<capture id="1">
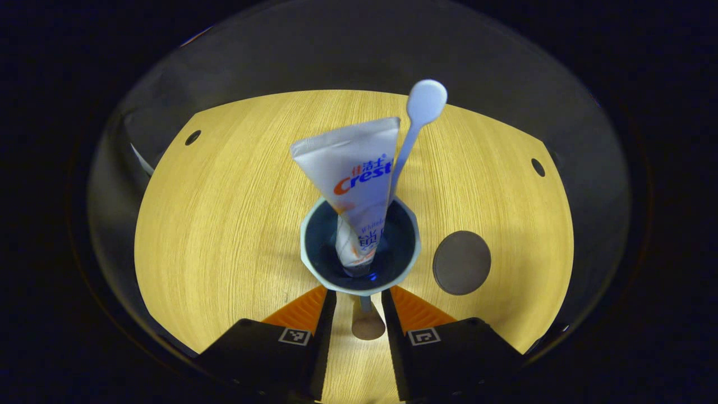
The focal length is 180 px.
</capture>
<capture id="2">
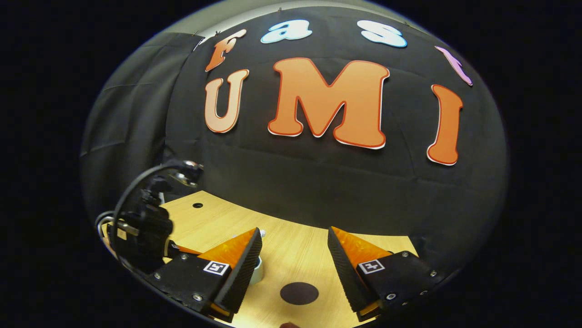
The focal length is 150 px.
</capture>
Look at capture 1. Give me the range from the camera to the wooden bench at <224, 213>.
Estimated at 22.5 cm.
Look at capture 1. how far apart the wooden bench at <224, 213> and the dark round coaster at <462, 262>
I'd say 36.2 cm.
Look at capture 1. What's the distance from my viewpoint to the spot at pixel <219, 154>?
The depth is 26.9 cm.
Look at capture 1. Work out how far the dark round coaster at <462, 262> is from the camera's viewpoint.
Estimated at 20.7 cm.
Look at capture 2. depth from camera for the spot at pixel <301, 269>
About 32.7 cm.
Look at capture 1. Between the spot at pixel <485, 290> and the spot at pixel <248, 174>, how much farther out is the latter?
by 6.4 cm
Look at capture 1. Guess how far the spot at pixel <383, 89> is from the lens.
30.8 cm or so.
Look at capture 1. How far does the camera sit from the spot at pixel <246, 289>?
Roughly 18.6 cm.
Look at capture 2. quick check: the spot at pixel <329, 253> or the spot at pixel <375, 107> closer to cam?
It's the spot at pixel <375, 107>.
